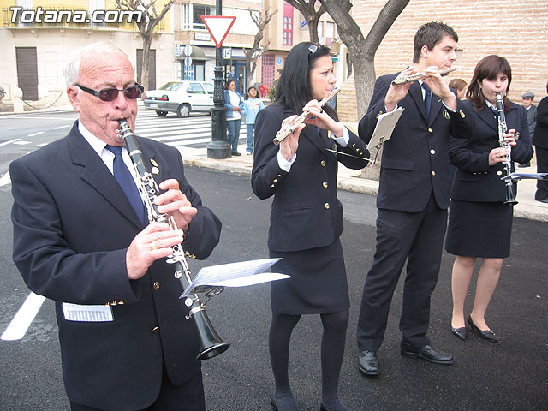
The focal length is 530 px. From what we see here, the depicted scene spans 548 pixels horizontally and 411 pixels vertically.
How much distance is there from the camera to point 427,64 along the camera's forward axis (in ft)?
10.9

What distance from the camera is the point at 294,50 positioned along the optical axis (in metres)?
2.83

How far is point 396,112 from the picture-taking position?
3.10 metres

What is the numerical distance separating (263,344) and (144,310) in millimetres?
2109

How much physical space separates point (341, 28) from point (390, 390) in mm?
7747

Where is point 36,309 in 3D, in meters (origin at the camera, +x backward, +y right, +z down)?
(-4.49, -2.03, 0.89)

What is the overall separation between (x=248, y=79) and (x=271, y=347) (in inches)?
1429

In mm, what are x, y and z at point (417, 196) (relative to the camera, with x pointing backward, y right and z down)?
(-3357, 916, -57)

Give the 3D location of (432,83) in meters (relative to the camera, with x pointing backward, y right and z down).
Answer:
(-3.14, 0.95, -0.73)

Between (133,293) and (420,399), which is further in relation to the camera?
(420,399)

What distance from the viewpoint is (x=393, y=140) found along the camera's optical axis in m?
3.41

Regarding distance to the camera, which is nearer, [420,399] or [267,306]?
[420,399]

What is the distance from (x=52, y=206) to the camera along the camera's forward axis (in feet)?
5.85

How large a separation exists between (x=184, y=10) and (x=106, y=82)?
44306 mm

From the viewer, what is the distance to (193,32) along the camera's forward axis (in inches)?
1679

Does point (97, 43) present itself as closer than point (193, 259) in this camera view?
Yes

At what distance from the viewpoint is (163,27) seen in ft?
132

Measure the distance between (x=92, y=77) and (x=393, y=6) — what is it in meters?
8.16

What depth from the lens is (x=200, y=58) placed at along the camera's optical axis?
140 feet

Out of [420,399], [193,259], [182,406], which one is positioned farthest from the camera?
[193,259]

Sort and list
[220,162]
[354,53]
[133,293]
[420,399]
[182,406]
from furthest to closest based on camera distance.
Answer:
[220,162] → [354,53] → [420,399] → [182,406] → [133,293]

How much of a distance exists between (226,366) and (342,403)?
0.92 meters

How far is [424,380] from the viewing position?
11.1 ft
